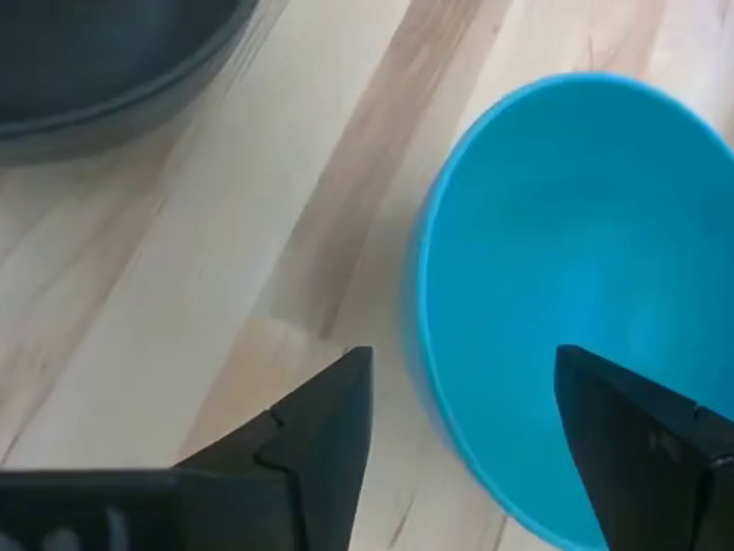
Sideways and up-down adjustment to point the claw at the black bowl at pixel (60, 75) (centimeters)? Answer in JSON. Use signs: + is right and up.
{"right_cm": -12.5, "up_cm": 6.1}
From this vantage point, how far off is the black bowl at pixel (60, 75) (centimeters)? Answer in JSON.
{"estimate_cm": 15.7}
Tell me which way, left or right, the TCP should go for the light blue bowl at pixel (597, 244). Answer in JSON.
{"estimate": "right"}
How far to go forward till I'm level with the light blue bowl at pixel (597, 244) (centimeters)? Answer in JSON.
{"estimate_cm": 10.3}
